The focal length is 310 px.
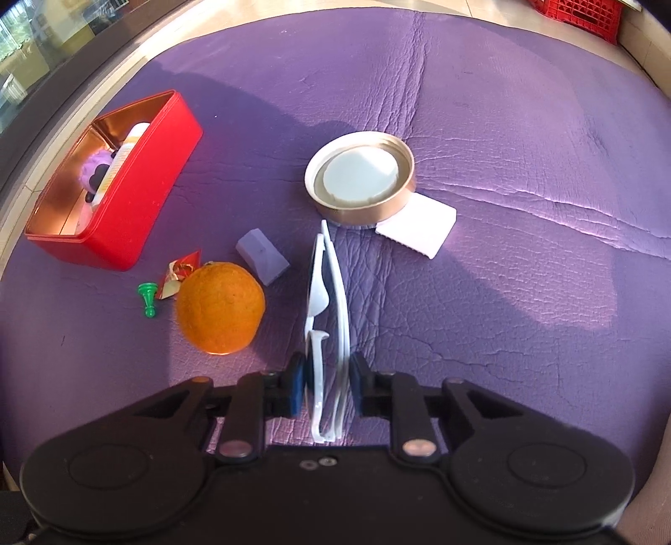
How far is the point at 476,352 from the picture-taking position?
0.166 m

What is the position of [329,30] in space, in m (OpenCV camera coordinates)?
(0.001, -0.393, 0.363)

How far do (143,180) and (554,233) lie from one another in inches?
13.31

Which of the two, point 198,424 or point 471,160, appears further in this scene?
point 471,160

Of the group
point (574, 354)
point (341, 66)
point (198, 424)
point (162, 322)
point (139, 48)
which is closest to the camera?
point (198, 424)

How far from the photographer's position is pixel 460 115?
0.242 m

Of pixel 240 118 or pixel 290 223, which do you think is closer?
pixel 290 223

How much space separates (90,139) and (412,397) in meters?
0.464

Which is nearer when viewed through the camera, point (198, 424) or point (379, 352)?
point (198, 424)

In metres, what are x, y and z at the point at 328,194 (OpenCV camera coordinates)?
(0.000, -0.061, 0.202)

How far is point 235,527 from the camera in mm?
37

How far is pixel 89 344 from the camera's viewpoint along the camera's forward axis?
220 mm

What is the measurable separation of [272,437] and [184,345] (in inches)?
3.52

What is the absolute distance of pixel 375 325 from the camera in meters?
0.185

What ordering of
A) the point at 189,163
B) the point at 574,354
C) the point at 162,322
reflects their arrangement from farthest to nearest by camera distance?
the point at 189,163 → the point at 162,322 → the point at 574,354

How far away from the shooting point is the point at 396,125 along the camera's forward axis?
249 mm

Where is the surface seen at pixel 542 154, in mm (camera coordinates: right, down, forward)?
(190, -117, 212)

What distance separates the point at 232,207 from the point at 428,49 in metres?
0.323

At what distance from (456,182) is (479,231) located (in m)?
0.046

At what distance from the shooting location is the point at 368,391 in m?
0.096

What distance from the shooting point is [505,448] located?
0.051 metres

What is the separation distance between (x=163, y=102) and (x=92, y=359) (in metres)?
0.270

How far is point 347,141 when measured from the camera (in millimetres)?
216
